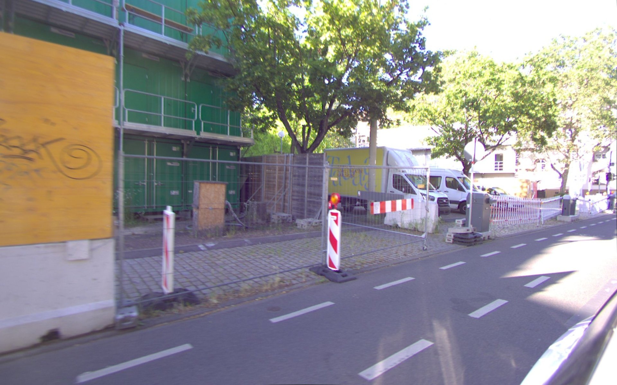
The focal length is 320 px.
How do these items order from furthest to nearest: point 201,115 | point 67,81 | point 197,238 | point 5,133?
point 201,115, point 197,238, point 67,81, point 5,133

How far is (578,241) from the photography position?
9.47m

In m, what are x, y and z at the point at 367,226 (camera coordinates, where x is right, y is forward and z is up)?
(2.27, 11.56, -1.32)

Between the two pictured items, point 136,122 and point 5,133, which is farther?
point 136,122

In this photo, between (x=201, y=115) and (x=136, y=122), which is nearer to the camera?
(x=136, y=122)

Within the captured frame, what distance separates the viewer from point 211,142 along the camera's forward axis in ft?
42.4

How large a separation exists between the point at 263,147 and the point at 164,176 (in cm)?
2235

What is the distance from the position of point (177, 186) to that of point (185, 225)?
2407 millimetres

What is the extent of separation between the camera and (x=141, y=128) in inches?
391

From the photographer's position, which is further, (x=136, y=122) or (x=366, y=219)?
(x=366, y=219)

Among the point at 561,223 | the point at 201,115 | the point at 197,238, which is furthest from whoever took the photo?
the point at 561,223

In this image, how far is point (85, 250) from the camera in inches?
264

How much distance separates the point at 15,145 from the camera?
3.15m

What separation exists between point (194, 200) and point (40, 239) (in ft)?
18.4

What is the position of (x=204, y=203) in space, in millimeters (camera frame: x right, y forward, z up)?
(-2707, 8653, -380)

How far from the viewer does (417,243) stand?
8902 mm

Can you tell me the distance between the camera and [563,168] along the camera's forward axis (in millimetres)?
47363

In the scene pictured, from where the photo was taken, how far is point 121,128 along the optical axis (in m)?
9.57

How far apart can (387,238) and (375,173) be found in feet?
13.0

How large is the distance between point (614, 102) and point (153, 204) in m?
48.7

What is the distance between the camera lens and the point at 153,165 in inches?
444

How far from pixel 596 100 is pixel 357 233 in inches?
1774

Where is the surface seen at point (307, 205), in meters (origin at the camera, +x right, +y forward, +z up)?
(0.12, 11.56, -0.59)
